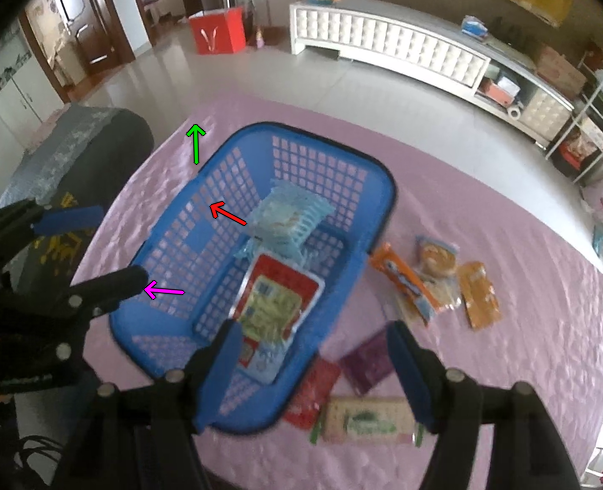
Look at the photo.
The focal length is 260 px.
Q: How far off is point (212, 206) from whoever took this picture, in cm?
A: 26.8
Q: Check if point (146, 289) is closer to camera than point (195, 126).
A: Yep
